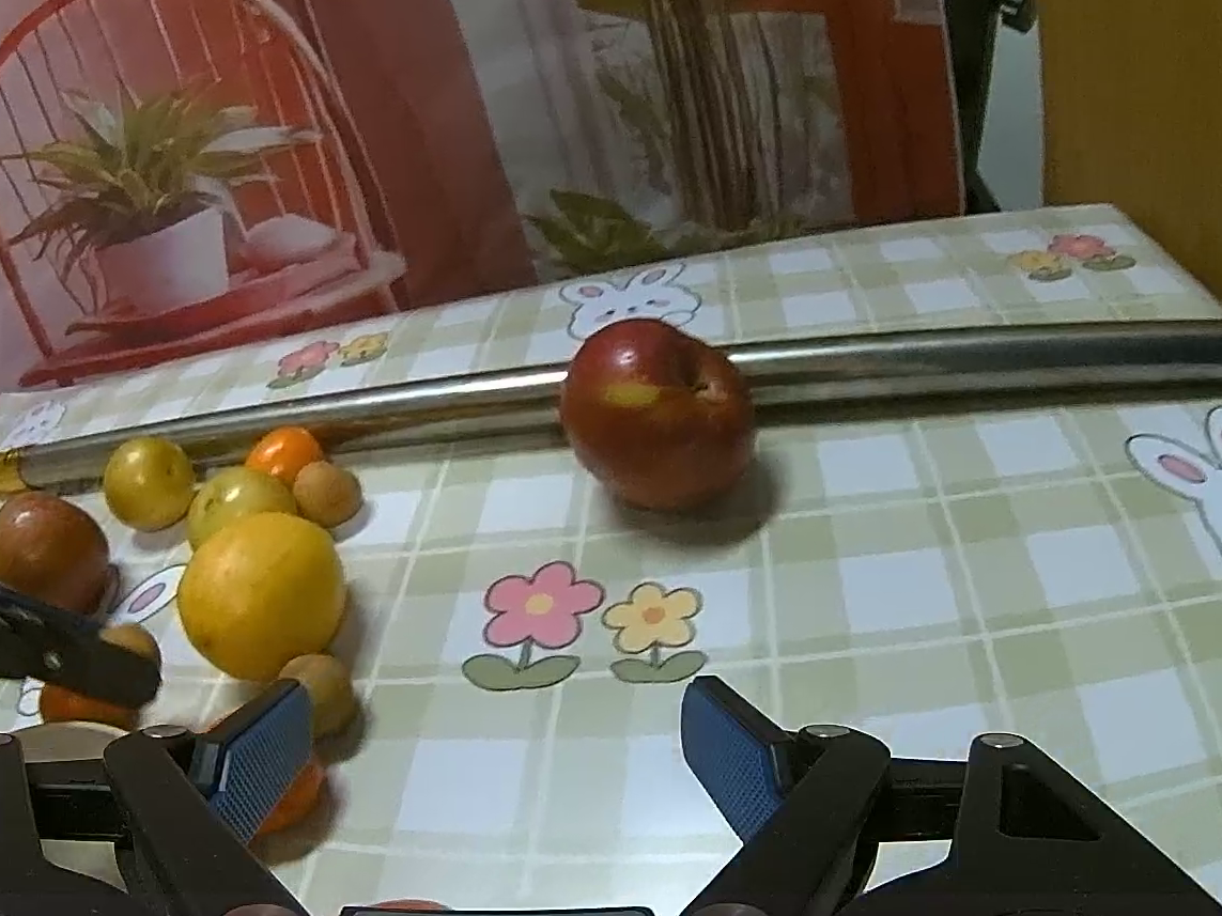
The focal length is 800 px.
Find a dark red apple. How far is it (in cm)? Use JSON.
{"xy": [658, 415], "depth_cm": 24.7}
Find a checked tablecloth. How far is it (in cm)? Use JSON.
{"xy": [909, 612], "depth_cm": 21.8}
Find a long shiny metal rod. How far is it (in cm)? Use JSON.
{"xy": [1016, 356], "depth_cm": 25.8}
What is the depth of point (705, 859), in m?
0.184
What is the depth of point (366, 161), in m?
0.623
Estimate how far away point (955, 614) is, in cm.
21.2
